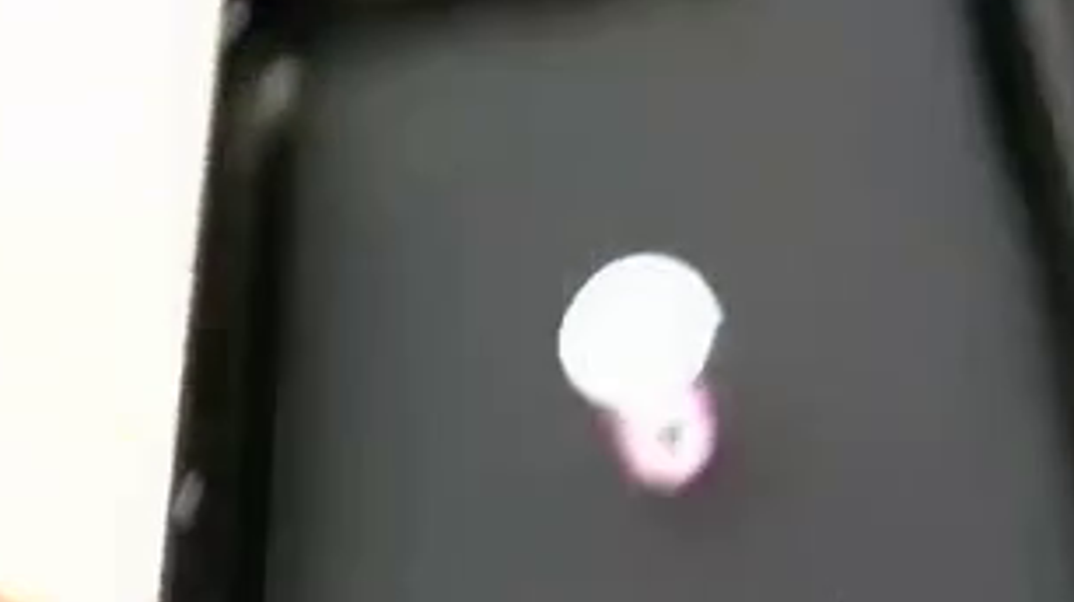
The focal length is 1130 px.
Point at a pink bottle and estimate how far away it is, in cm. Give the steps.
Location: (645, 362)
Edge pixels: (562, 366), (706, 374)
Size in pixels = √((706 − 562)² + (374 − 366)²) = 144 px
Actual size ≈ 2.7 cm
Distance = focal length × actual size ÷ size in pixels = 1130 × 2.7 ÷ 144 = 21.2 cm
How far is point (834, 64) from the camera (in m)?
0.286
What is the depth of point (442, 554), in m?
0.261
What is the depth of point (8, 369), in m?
0.250
